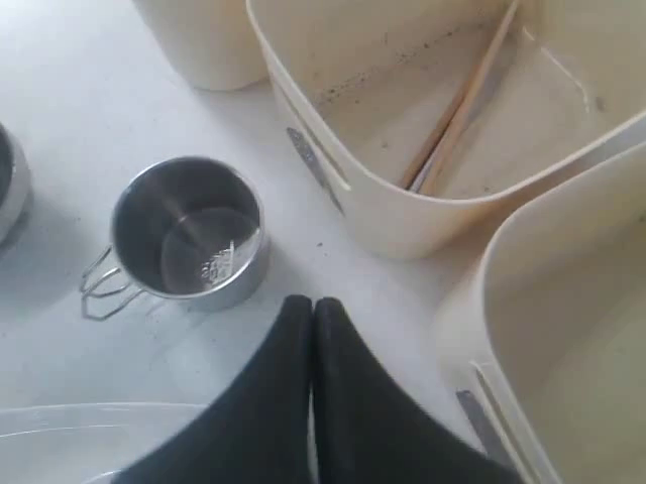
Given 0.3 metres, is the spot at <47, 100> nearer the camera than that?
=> no
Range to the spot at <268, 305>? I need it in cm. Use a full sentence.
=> From the lens, the spot at <268, 305> is about 34.3 centimetres away.
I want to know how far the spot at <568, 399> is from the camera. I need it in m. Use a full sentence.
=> Looking through the camera, the spot at <568, 399> is about 0.310 metres away.
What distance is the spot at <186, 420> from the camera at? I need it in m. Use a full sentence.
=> The range from the camera to the spot at <186, 420> is 0.317 metres.
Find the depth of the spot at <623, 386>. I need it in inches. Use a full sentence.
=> From the viewpoint of this photo, the spot at <623, 386> is 12.3 inches away.
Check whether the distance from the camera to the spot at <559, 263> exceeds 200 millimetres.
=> yes
